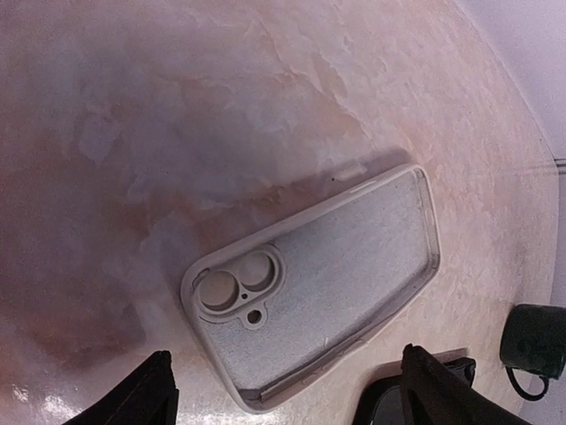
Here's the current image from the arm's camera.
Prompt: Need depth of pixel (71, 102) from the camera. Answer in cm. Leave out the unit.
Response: 9.0

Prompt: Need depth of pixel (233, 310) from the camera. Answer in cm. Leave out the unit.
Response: 12.3

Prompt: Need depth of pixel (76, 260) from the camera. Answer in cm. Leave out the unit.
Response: 9.2

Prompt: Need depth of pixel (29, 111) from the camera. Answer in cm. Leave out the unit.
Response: 8.2

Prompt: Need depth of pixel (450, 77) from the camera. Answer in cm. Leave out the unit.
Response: 22.2

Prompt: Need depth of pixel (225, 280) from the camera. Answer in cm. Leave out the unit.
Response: 12.2

